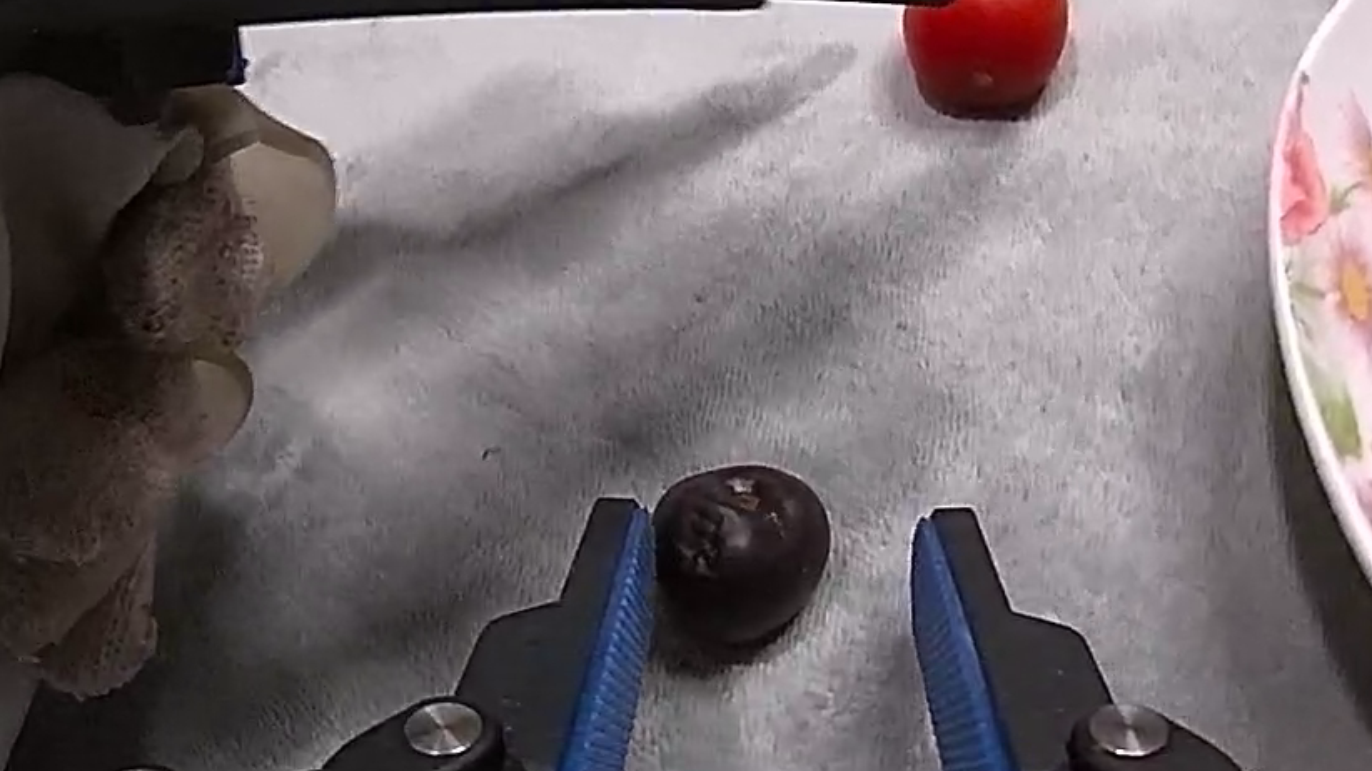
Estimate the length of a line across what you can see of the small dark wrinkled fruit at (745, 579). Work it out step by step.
Actual size ≈ 2.4 cm
Edges: (734, 466), (753, 650)
Size in pixels = √((753 − 734)² + (650 − 466)²) = 185 px
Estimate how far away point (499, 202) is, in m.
0.20
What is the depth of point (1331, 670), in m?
0.11
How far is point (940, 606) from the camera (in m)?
0.10
